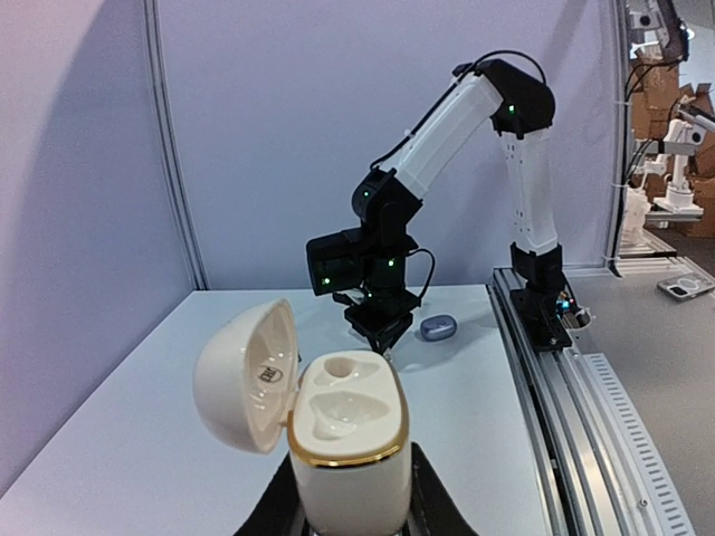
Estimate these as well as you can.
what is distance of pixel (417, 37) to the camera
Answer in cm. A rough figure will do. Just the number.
66
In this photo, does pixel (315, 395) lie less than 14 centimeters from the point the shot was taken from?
yep
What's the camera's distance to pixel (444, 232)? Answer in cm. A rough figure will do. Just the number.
81
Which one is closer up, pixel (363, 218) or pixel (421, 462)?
pixel (421, 462)
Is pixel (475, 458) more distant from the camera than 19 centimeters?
yep
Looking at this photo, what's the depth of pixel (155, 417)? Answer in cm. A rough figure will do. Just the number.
50
